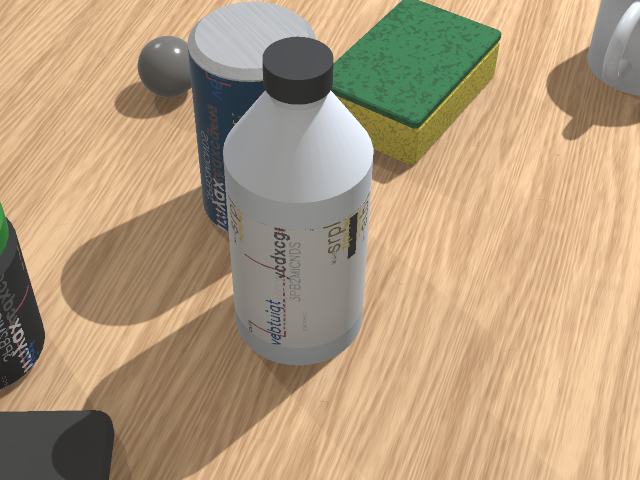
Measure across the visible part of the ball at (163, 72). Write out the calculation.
True size ~ 3.7 cm
Edge pixels: (160, 37), (166, 96)
Size in the image = sqrt((166 - 160)**2 + (96 - 37)**2) = 59 px
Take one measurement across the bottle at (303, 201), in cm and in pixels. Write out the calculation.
True size ~ 6.6 cm
Edge pixels: (226, 201), (369, 201)
Size in the image = 369 - 226 = 143 px
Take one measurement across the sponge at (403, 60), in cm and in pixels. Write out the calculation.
True size ~ 8.0 cm
Edge pixels: (369, 30), (460, 111)
Size in the image = sqrt((460 - 369)**2 + (111 - 30)**2) = 122 px
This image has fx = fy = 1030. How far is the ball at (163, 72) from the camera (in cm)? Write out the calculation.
Depth = focal length * true size / size in the image = 1030 * 3.7 / 59 = 64.6 cm
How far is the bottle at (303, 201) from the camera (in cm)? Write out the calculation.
Depth = focal length * true size / size in the image = 1030 * 6.6 / 143 = 47.5 cm
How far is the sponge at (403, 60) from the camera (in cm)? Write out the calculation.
Depth = focal length * true size / size in the image = 1030 * 8.0 / 122 = 67.5 cm
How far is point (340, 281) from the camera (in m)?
0.495
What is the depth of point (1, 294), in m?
0.477
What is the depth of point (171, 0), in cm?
75.8
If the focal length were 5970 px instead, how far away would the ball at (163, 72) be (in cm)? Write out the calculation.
Depth = focal length * true size / size in the image = 5970 * 3.7 / 59 = 374.4 cm
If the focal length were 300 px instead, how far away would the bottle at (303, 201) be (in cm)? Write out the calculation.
Depth = focal length * true size / size in the image = 300 * 6.6 / 143 = 13.8 cm
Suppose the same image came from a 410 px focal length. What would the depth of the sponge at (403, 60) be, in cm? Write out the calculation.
Depth = focal length * true size / size in the image = 410 * 8.0 / 122 = 26.9 cm
